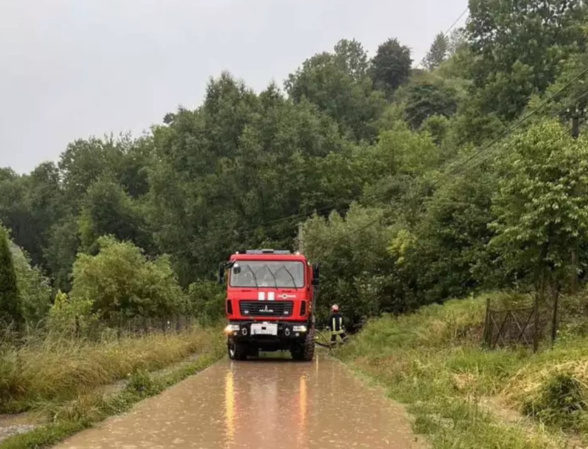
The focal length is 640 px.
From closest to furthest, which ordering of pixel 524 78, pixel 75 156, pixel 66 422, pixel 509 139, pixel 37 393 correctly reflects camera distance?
pixel 66 422 → pixel 37 393 → pixel 509 139 → pixel 524 78 → pixel 75 156

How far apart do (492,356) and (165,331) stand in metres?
11.7

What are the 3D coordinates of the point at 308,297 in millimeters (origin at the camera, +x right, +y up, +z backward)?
(397, -2039, -18031)

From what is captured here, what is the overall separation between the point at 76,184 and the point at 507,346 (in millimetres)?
63602

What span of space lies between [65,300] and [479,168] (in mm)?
16836

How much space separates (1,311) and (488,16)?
42.9 m

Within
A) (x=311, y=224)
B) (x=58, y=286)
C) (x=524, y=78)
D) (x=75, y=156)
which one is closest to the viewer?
(x=311, y=224)

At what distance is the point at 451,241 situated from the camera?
22.3m

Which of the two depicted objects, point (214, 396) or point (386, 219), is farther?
point (386, 219)

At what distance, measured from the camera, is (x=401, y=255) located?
2506 centimetres

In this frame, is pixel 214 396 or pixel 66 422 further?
pixel 214 396

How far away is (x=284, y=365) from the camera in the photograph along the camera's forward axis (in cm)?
1694

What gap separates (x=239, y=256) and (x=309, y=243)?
45.4 feet

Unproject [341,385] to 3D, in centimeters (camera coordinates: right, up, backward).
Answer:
(93, -316, -1259)

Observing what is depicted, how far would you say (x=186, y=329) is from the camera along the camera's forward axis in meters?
22.8

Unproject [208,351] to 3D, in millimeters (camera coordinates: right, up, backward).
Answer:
(-2588, -3867, -19500)

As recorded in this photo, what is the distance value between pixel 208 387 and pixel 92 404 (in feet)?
11.1

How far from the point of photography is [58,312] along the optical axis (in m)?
20.7

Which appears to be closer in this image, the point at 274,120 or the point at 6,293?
the point at 6,293

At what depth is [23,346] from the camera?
35.1 ft

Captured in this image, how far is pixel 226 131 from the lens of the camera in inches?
1809

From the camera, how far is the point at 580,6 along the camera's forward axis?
4766 cm

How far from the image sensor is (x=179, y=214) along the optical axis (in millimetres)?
45812
